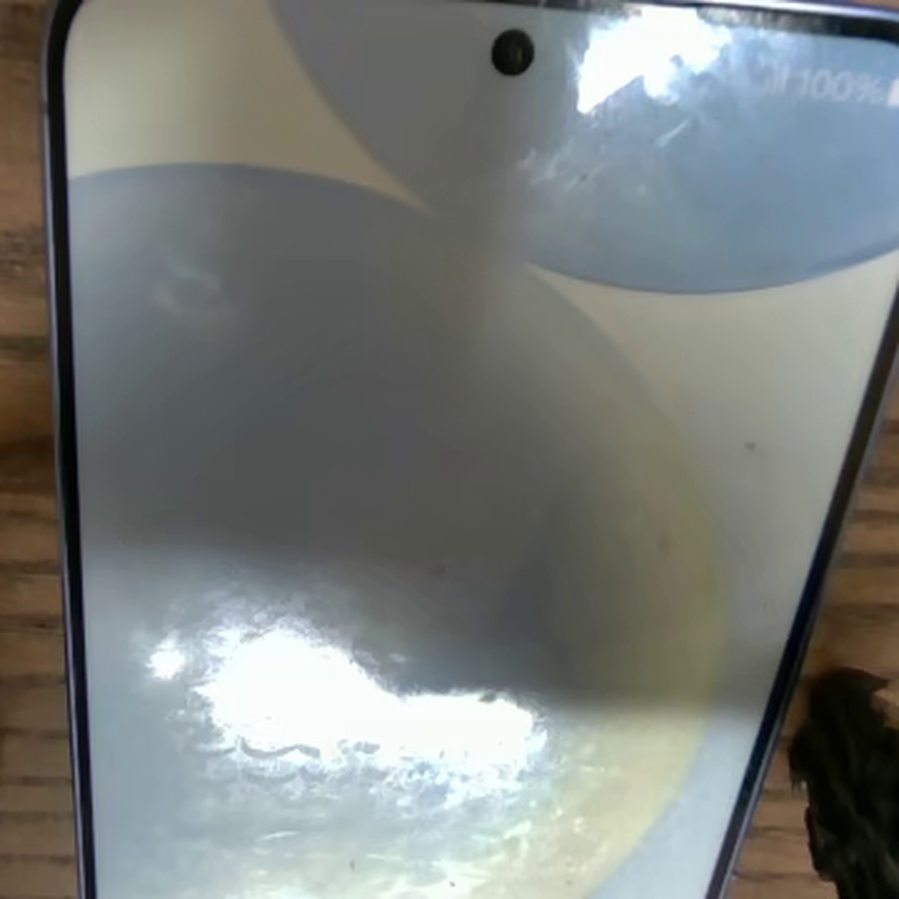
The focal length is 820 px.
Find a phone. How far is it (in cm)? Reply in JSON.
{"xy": [490, 250], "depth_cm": 7.2}
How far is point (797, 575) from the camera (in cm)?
8.5
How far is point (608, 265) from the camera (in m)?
0.07
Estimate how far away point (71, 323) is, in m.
0.08
